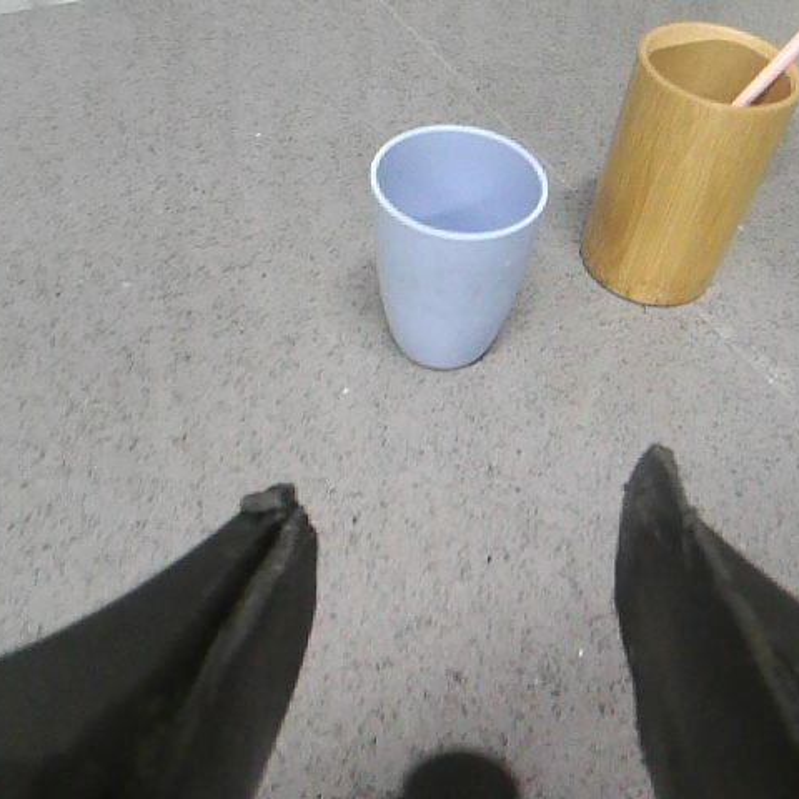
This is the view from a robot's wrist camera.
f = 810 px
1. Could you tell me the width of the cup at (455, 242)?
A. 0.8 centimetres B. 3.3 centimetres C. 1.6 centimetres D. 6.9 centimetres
D
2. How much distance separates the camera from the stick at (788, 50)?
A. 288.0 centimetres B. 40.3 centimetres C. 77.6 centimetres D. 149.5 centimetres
B
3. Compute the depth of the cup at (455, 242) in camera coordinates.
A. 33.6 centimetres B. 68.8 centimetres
A
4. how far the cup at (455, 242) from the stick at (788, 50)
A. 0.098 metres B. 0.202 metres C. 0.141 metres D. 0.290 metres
B
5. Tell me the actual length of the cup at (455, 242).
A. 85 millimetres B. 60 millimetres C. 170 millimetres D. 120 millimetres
D
